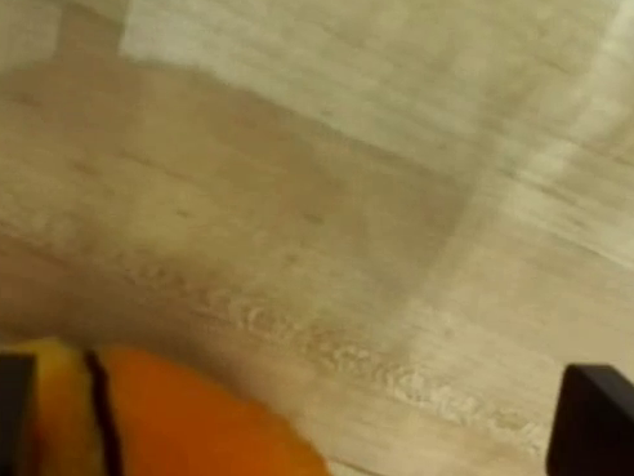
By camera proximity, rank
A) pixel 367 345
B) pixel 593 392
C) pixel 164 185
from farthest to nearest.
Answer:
pixel 367 345 → pixel 164 185 → pixel 593 392

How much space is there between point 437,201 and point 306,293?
3.4 centimetres

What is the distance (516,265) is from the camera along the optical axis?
0.664 ft

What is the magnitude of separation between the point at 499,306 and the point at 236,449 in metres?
0.065

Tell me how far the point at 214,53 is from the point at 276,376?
0.265ft

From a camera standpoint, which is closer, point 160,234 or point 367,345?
point 160,234

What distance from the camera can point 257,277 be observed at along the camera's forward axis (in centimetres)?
20.2

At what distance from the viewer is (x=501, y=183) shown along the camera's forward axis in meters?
0.191

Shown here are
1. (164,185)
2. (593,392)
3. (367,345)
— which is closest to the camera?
(593,392)

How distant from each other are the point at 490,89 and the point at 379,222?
0.033m

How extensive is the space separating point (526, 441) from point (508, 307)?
0.138 ft

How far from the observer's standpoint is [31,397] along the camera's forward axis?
0.132m

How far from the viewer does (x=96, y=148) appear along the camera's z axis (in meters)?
0.181

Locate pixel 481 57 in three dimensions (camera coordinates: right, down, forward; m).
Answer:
(0.027, -0.031, 0.175)

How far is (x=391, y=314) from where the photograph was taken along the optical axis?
20.9cm

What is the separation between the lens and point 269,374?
0.717 ft

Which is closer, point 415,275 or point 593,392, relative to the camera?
point 593,392

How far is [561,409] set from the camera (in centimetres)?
16.7

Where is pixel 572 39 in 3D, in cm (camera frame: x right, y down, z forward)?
(4.2, -3.3, 17.4)

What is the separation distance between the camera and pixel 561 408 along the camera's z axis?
16.7 cm

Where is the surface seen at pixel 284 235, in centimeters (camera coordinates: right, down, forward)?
(-0.7, -0.1, 19.6)

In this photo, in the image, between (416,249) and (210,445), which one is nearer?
(210,445)

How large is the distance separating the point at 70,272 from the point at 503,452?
111mm
